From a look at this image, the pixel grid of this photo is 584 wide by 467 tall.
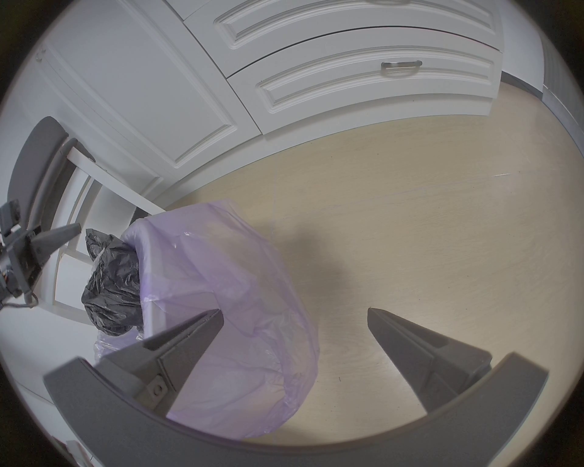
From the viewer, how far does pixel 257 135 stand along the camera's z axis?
1.351ft

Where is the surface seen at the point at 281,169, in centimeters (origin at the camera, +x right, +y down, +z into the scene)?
(-3.0, -18.6, 43.6)

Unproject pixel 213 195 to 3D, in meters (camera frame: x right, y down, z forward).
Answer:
(-0.288, -0.139, 0.533)

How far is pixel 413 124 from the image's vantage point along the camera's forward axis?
0.320 metres

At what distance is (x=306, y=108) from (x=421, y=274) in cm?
44.0

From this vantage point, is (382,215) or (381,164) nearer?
(382,215)

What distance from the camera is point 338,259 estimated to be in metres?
0.272

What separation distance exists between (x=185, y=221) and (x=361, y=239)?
0.264 m

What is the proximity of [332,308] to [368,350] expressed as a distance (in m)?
0.089

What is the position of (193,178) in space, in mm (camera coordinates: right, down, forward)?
(-392, -220, 547)

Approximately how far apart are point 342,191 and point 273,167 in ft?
0.766

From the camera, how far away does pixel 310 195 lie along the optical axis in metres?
0.355

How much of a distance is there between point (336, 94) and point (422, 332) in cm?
45.9

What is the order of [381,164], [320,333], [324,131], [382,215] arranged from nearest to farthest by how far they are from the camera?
1. [320,333]
2. [382,215]
3. [381,164]
4. [324,131]

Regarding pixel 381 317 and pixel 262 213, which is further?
pixel 262 213

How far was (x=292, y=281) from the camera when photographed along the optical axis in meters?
0.291

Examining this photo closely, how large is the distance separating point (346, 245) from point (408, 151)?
282mm

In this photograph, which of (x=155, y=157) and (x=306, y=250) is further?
(x=155, y=157)

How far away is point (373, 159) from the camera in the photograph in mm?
327

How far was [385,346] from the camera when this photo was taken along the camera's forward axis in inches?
2.66

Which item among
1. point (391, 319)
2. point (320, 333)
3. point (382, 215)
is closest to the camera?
point (391, 319)

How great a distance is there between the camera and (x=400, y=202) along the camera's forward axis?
0.264 m

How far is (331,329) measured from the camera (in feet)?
0.750
